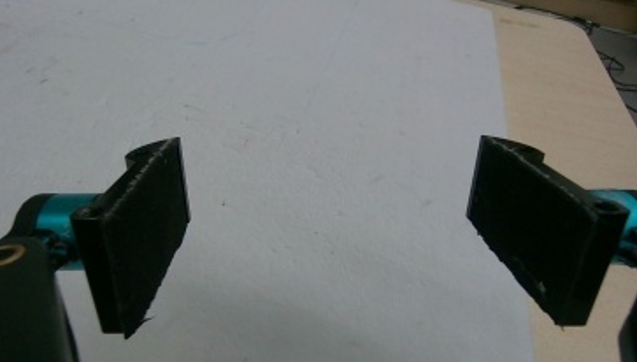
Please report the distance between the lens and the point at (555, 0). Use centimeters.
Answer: 209.6 centimeters
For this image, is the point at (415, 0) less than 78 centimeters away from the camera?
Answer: Yes
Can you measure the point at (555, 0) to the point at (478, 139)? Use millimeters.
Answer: 2394 millimeters
